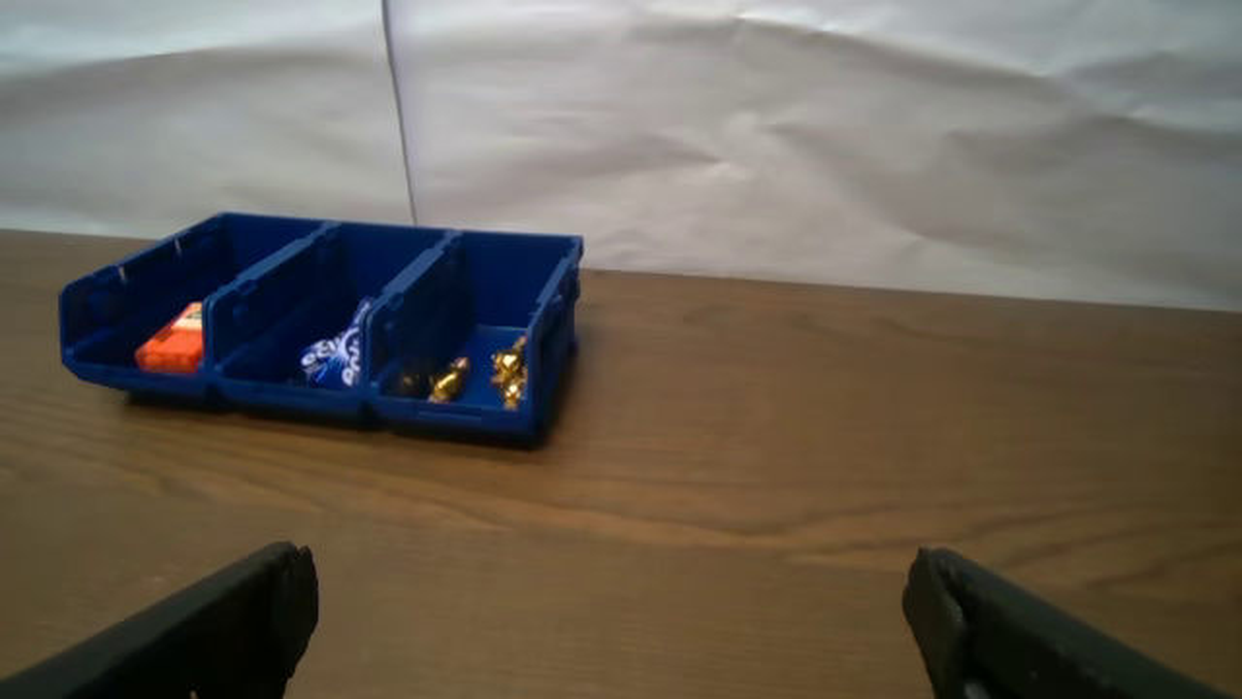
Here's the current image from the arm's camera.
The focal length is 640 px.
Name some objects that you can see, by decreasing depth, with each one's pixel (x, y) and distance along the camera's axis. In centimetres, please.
blue plastic bin: [447, 299], 44.4 cm
gold wrapped candy: [507, 364], 42.3 cm
gold wrapped candy: [447, 387], 42.1 cm
gold wrapped candy: [513, 393], 41.7 cm
blue white wrapped candy: [332, 362], 40.2 cm
orange candy package: [179, 346], 39.4 cm

